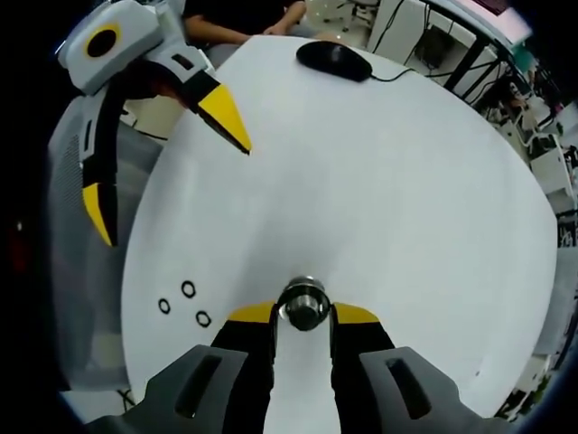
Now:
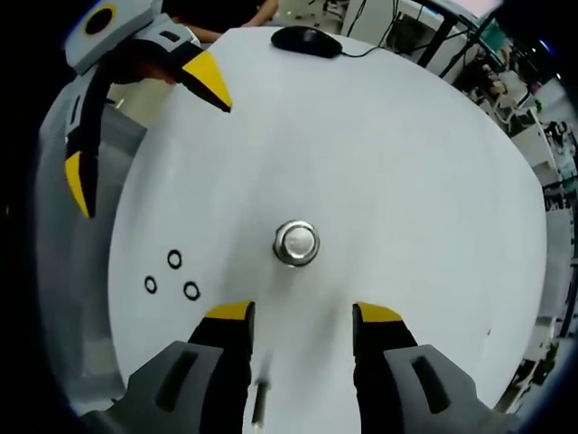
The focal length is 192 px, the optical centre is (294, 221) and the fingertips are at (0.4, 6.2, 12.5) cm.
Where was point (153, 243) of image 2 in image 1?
[167, 270]
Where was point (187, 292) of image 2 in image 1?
[199, 319]
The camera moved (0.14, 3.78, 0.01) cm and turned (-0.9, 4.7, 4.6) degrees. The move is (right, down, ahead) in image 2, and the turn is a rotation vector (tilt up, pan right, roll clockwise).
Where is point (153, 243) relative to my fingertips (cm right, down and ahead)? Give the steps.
Match in image 1: (167, 270)
Lens distortion: too large to triangulate
Depth ≈ 15.8 cm
Right of the camera ≈ -14.6 cm
Down from the camera ≈ 2.3 cm
Offset = (right, down, depth) − fingertips = (-14.6, 2.3, 15.8) − (0.4, 6.2, 12.5) = (-15.0, -3.9, 3.3) cm
Between the fingers? no
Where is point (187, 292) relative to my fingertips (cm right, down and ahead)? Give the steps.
Match in image 1: (199, 319)
Lens distortion: too large to triangulate
Depth ≈ 15.3 cm
Right of the camera ≈ -10.2 cm
Down from the camera ≈ 6.7 cm
Offset = (right, down, depth) − fingertips = (-10.2, 6.7, 15.3) − (0.4, 6.2, 12.5) = (-10.6, 0.5, 2.8) cm
Between the fingers? no
